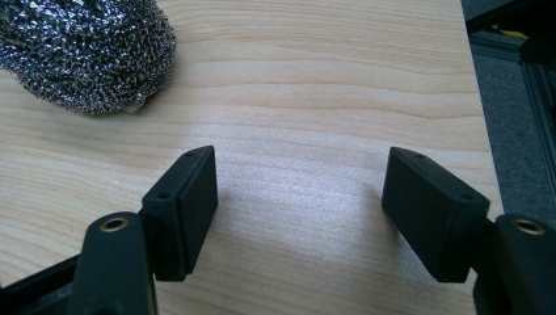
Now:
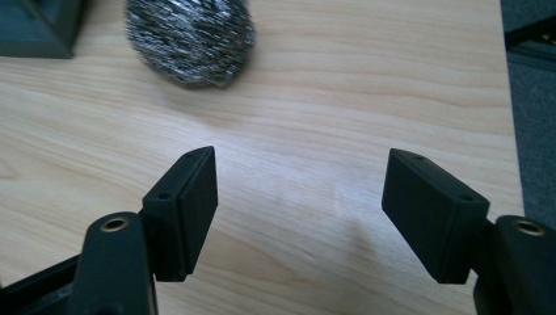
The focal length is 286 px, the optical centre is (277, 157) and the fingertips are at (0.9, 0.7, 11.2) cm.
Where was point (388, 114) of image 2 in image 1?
[345, 134]
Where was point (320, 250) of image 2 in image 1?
out of view
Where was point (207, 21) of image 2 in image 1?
[89, 31]
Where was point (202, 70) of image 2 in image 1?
[99, 94]
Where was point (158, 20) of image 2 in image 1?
[16, 30]
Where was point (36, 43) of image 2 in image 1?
out of view
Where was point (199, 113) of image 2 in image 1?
[108, 149]
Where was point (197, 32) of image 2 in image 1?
[77, 46]
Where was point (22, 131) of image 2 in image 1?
out of view
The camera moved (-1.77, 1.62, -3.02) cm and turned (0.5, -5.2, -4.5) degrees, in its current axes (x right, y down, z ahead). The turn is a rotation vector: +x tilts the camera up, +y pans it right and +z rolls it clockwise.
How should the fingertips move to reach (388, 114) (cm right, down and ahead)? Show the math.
In image 1: (345, 134)
Lens distortion: small
Corrected for the turn = (345, 134) rotated by (-0.5, 5.2, 4.5) degrees = (375, 143)
Parallax in y = 143 - 114 = 29 px
Pixels from centre = 143 - 157 = -14 px
Depth = (focal length * move down - pixels from centre * move ahead) / parallax = (286 * 1.62 - (-14) * (-3.02)) / 29 = (463.32 - 42.28) / 29 = 421.04 / 29 = 14.5 cm
Right of the camera = (x - centre x) * depth / focal length = (388 - 277) * 14.5 / 286 = 5.6 cm
Down from the camera = (y - centre y) * depth / focal length = (114 - 157) * 14.5 / 286 = -2.2 cm
Offset = (right, down, depth) - fingertips = (5.6, -2.2, 14.5) - (0.9, 0.7, 11.2) = (4.7, -2.9, 3.3) cm
Is that point where the fingertips would close? no
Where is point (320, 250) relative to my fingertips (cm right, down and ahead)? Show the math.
In image 1: out of view, so can't triangulate
Depth ≈ 11.8 cm
Right of the camera = (x - centre x) * depth / focal length = (320 - 277) * 11.8 / 286 = 1.8 cm
Down from the camera = (y - centre y) * depth / focal length = (250 - 157) * 11.8 / 286 = 3.8 cm
Offset = (right, down, depth) - fingertips = (1.8, 3.8, 11.8) - (0.9, 0.7, 11.2) = (0.9, 3.1, 0.6) cm
Is that point where the fingertips would close? no
